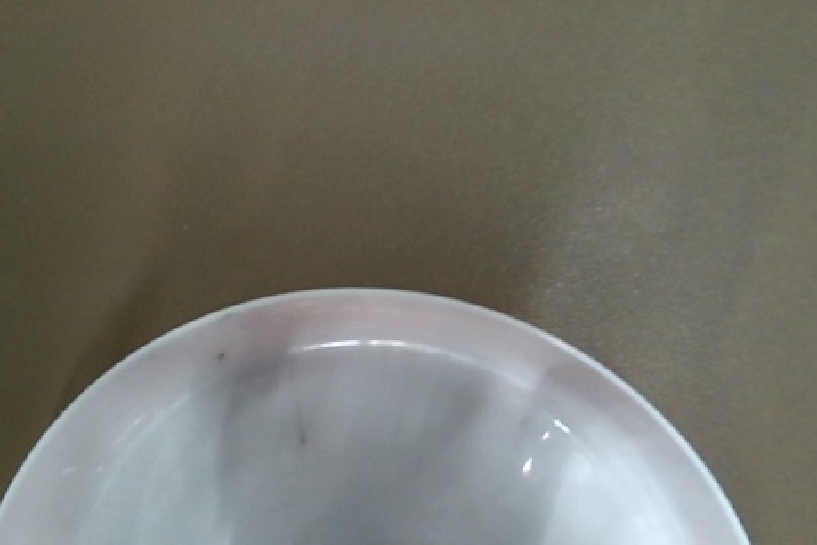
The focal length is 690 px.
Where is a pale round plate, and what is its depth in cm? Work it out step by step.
Position in the image: (298, 426)
Opposite edges: (7, 493), (726, 502)
Span in pixels = sqrt((726 - 7)**2 + (502 - 493)**2) = 719 px
Actual span ~ 16.4 cm
Depth = focal length * actual span / span in pixels = 690 * 16.4 / 719 = 15.7 cm
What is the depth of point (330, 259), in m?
0.168
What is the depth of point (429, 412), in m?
0.167
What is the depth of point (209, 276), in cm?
17.0
